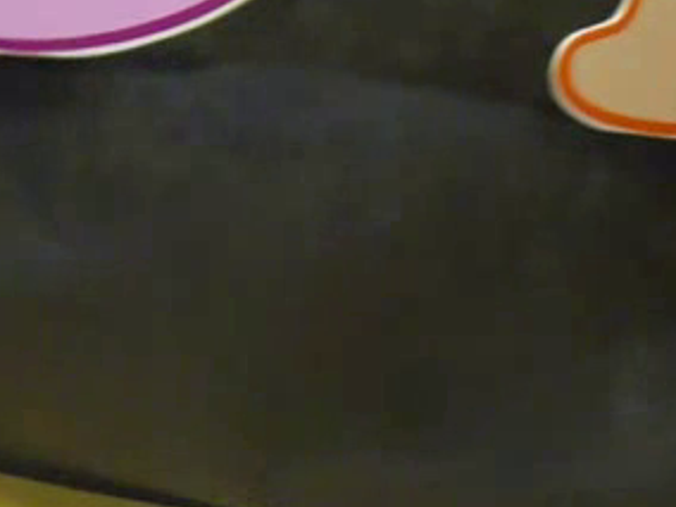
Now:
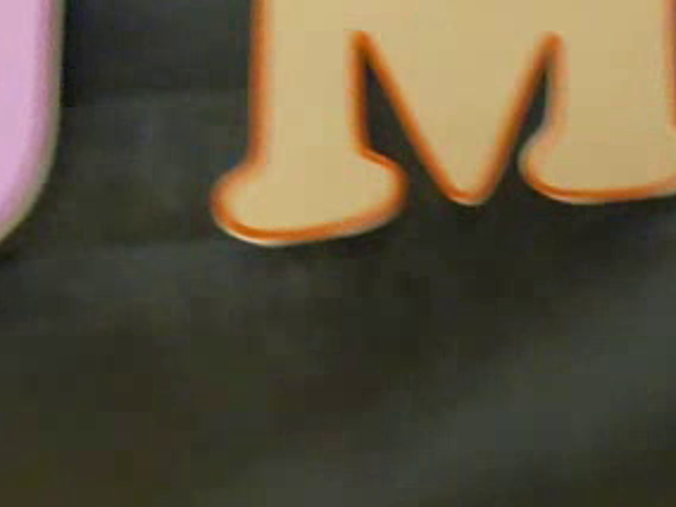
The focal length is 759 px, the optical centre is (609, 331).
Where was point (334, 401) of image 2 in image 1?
[581, 337]
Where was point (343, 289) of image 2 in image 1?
[642, 205]
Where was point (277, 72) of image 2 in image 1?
out of view
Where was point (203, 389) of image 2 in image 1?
[421, 290]
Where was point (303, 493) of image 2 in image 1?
[495, 442]
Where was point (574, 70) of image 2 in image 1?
out of view
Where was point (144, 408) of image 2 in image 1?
[329, 300]
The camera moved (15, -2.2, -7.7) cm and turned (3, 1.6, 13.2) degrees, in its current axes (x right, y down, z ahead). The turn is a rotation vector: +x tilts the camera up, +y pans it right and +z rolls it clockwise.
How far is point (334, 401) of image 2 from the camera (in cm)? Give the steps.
Match in image 1: (581, 337)
Lens distortion: too large to triangulate
Depth ≈ 45.0 cm
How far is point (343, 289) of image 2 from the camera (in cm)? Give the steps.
Match in image 1: (642, 205)
Lens distortion: too large to triangulate
Depth ≈ 43.0 cm
